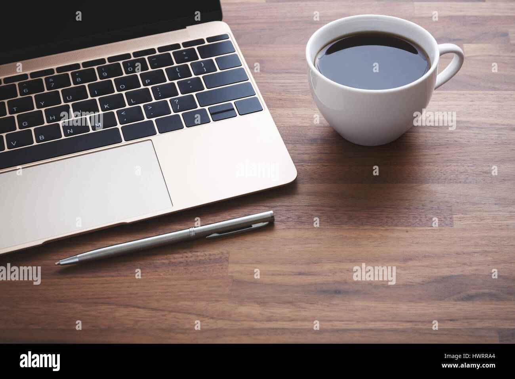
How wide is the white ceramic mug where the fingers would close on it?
10.1 cm

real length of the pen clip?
4.3 cm

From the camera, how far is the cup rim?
42.1 cm

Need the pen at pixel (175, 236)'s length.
14.5 cm

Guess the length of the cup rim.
8.6 cm

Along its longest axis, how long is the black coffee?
7.9 cm

